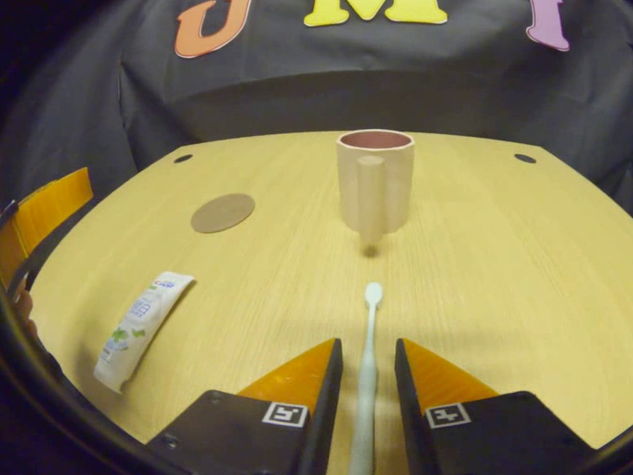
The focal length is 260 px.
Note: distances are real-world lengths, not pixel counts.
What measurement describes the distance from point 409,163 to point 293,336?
19.7 cm

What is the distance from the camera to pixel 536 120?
39.9 cm

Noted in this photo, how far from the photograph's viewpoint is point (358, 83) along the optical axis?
1.611ft

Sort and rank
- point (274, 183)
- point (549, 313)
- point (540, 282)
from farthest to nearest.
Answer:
1. point (274, 183)
2. point (540, 282)
3. point (549, 313)

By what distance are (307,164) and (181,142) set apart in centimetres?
55.2

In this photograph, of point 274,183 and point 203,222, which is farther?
point 274,183

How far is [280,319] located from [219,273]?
88 mm

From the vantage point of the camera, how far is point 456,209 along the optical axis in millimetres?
274

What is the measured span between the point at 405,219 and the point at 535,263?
0.500 ft

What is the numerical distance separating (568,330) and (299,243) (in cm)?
27.7

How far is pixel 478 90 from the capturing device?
1.362ft

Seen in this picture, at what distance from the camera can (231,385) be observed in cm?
14.9

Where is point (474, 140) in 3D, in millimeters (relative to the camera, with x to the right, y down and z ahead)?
(366, -269, 486)

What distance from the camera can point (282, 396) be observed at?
0.089 metres

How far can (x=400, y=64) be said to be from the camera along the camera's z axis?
430 mm

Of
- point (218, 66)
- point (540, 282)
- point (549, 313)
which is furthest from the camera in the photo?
point (218, 66)

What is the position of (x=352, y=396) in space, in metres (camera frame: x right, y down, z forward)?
(0.017, 0.118, 0.137)

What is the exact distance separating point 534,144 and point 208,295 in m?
0.774

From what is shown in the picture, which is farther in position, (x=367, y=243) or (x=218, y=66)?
(x=218, y=66)

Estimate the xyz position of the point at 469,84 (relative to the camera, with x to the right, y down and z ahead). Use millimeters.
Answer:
(331, -409, 412)

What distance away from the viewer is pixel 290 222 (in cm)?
29.2

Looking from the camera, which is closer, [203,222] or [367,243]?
[367,243]

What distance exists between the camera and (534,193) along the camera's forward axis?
282 millimetres
